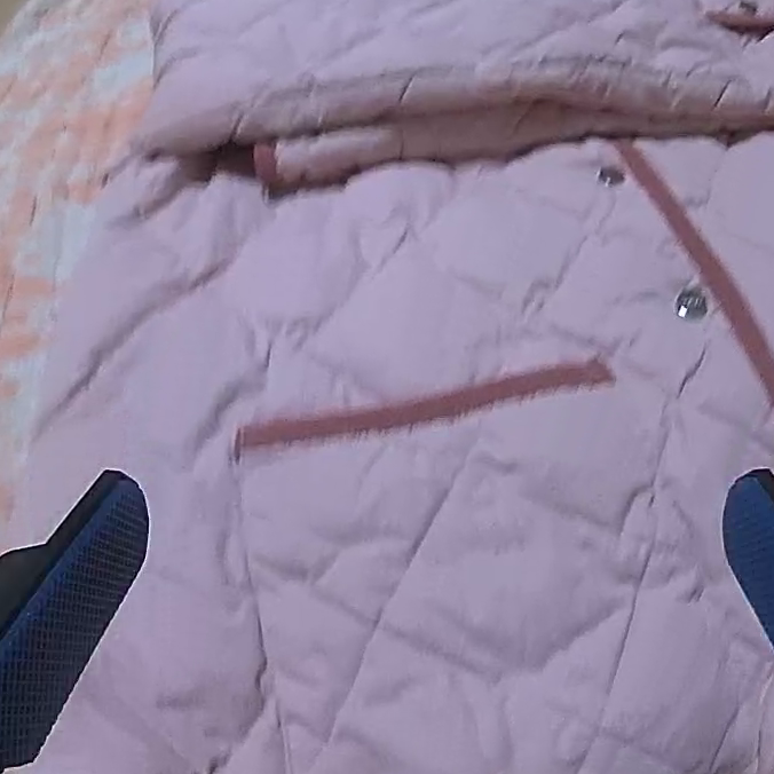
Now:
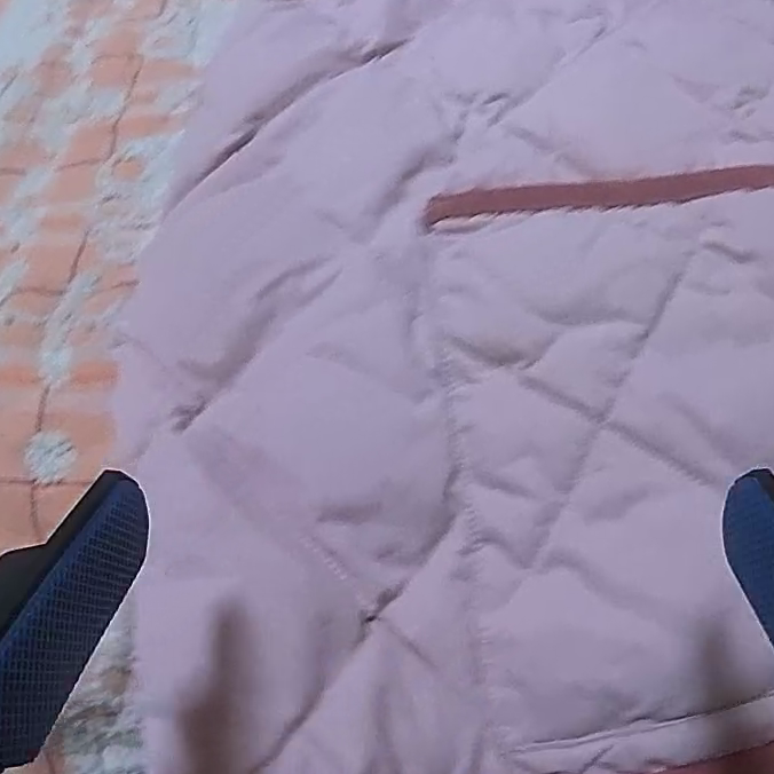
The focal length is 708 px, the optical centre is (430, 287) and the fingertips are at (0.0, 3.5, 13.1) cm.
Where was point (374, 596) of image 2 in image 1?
[205, 764]
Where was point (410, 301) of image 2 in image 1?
[223, 523]
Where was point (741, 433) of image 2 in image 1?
[499, 628]
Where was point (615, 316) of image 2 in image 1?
[386, 534]
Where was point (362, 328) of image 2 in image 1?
[185, 548]
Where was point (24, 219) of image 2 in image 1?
out of view
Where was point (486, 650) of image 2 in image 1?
out of view
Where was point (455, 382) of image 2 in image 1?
[261, 591]
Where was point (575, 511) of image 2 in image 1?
[357, 697]
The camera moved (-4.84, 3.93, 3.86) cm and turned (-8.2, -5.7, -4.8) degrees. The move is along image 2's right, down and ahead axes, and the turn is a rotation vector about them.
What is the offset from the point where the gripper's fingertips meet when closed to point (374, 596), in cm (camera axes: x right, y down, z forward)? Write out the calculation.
In image 1: (205, 764)
Lens distortion: too large to triangulate
Depth by eye ~ 16.1 cm
Right of the camera ~ -1.4 cm
Down from the camera ~ 7.6 cm
From the fingertips = (right, down, depth) - fingertips = (-1.4, 7.6, 16.1) - (0.0, 3.5, 13.1) = (-1.4, 4.1, 3.0) cm
Would the fingertips close on that exact spot? no
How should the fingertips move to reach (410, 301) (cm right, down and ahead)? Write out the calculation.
In image 1: (223, 523)
Lens distortion: too large to triangulate
Depth by eye ~ 20.4 cm
Right of the camera = (x - centre x) * depth / focal length = (410 - 430) * 20.4 / 708 = -0.6 cm
Down from the camera = (y - centre y) * depth / focal length = (301 - 287) * 20.4 / 708 = 0.4 cm
From the fingertips = (right, down, depth) - fingertips = (-0.6, 0.4, 20.4) - (0.0, 3.5, 13.1) = (-0.6, -3.1, 7.3) cm
Would the fingertips close on that exact spot? no
